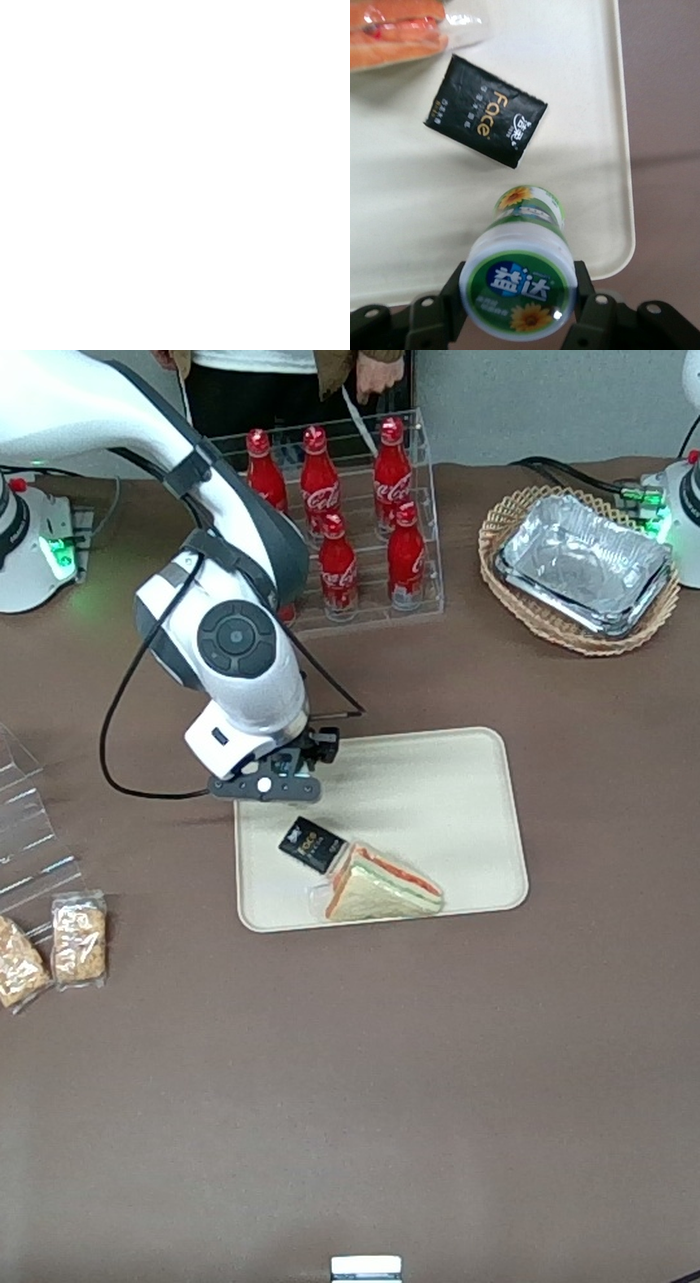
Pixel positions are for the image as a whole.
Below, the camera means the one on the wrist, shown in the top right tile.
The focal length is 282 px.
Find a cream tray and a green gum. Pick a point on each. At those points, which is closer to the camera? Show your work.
Cream tray: pixel (371, 240), depth ≈ 25.1 cm
Green gum: pixel (519, 288), depth ≈ 12.3 cm
Depths: 12.3 < 25.1
Closer to the camera: green gum
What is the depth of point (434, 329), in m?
0.084
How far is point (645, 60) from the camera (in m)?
0.214
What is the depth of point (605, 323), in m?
0.089
